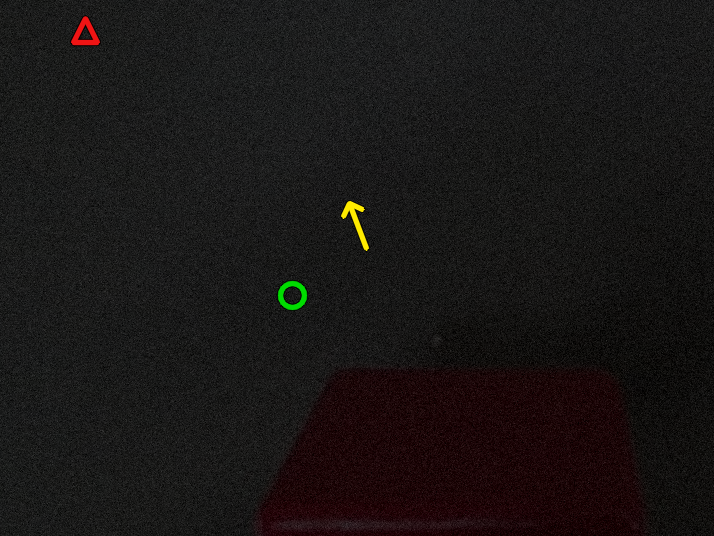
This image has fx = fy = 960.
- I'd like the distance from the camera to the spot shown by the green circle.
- Around 0.22 m.
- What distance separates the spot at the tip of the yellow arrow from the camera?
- Around 0.21 m.
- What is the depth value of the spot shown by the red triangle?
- Around 0.21 m.
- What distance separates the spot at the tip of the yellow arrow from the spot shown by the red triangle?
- Around 0.07 m.
